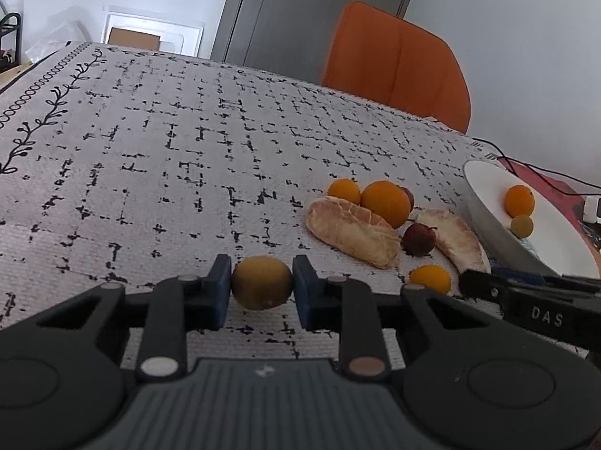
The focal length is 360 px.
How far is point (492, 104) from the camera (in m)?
1.058
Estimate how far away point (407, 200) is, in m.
0.248
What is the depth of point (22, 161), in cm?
19.1
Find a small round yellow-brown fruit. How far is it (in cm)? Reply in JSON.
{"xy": [261, 281], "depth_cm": 13.0}
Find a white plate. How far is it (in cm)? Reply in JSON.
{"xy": [562, 251], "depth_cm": 30.0}
